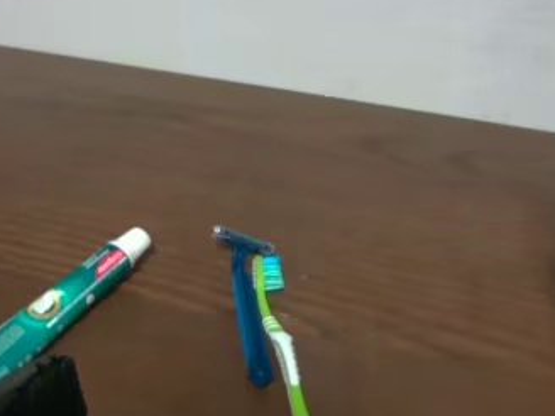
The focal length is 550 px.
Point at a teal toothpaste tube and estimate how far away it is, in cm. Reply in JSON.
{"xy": [22, 337], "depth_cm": 28.2}
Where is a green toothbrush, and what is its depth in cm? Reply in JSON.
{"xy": [266, 262], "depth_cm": 35.7}
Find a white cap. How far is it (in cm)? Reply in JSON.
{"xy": [134, 240], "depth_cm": 34.6}
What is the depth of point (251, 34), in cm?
59.7
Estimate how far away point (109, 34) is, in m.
0.62
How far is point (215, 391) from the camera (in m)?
0.28
